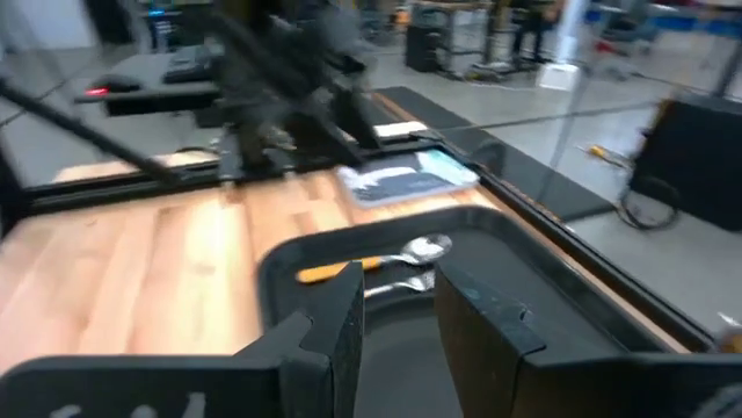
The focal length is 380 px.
Q1. Is 7 in more than the distance from the fingertips to the spoon at x=429, y=247? Return JSON.
A1. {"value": false}

Q2. What up/down adjustment of the end effector, in its own frame, centers it on the orange handle at x=315, y=274 in inches? Return JSON. Use signs: + is up.
A2. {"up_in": -7.1}

Q3. What's the approach-axis offset to the orange handle at x=315, y=274 from the fingertips in inches? Return JSON.
A3. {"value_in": 12.2}

Q4. how far in front of the tool tip is the fork at x=421, y=283, along the approach
Use inches. Return JSON.
A4. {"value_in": 11.7}

Q5. I'm trying to aim at the fork at x=421, y=283 — tell me the sideways and up/down shift. Use inches. Return JSON. Use signs: + is right and up.
A5. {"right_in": 2.1, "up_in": -7.3}

Q6. left/right distance from the fingertips to the orange handle at x=315, y=274
Use inches. Return JSON. Count right as positive.
A6. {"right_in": -2.9}

